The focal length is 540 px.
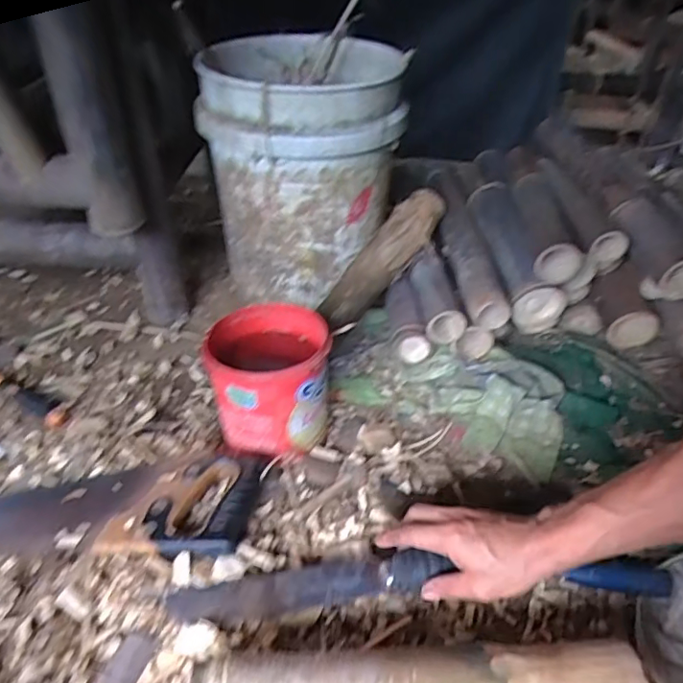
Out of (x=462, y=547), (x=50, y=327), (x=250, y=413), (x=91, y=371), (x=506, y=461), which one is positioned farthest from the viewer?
(x=50, y=327)

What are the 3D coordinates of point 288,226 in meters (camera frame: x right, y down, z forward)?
(-0.076, -0.164, 0.769)

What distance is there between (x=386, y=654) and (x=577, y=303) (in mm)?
639

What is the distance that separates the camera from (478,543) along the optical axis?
0.45 meters

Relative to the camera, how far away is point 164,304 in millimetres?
854

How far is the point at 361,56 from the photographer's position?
2.668 ft

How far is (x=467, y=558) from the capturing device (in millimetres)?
457

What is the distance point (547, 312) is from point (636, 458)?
22.3 centimetres

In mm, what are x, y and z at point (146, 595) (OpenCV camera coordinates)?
(-184, 240, 507)

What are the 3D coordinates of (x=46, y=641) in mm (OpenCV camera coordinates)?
(-269, 273, 489)

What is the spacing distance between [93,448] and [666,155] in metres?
1.29

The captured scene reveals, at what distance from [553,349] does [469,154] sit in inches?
63.03

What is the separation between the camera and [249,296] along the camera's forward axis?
888 mm

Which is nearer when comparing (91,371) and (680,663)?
(680,663)

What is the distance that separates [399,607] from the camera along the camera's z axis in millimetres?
526

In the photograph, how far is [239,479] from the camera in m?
0.57

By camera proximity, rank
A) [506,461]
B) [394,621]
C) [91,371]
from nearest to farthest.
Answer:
1. [394,621]
2. [506,461]
3. [91,371]

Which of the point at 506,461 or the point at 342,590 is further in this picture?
the point at 506,461

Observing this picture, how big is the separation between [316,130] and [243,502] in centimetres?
45.3

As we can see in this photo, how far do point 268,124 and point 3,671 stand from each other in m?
0.62

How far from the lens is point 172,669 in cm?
47.3

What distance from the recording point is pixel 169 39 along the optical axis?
775 millimetres

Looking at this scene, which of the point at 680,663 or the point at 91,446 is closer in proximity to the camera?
the point at 680,663
